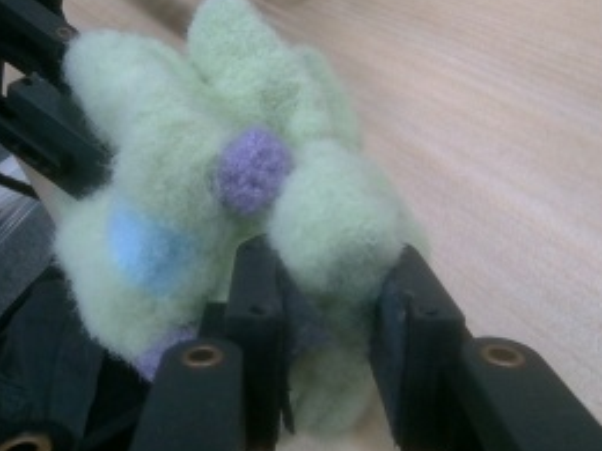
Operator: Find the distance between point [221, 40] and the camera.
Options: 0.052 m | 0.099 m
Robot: 0.099 m
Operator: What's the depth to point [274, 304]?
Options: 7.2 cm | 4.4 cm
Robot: 7.2 cm
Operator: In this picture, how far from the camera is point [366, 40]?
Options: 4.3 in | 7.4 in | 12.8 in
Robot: 7.4 in
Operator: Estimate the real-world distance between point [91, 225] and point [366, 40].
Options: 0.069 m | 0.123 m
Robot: 0.123 m
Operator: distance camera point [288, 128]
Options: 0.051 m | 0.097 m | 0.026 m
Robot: 0.097 m
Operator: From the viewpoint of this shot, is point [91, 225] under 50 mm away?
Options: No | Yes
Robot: No
